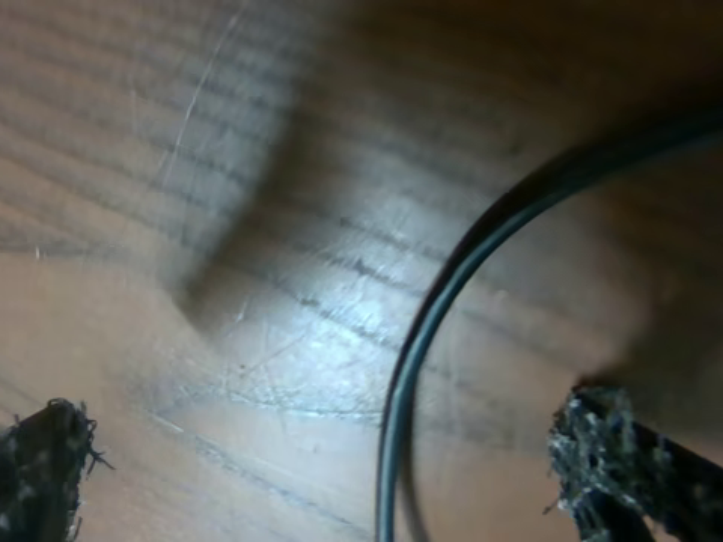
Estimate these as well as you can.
**Tell me how far into the scene point column 658, row 470 sits, measured from the camera. (in mm) Number only.**
74

**Taking depth into account, what's the distance between point column 658, row 470 and point column 121, row 60 in mm? Number only.**
109

**Depth estimate for point column 268, row 283, please. (in mm) Number only.**
101

**Can you tell how far point column 431, row 134 is from the camera in mm? Number only.**
79

**What's the depth to point column 121, row 60 in mm? Number only.**
84

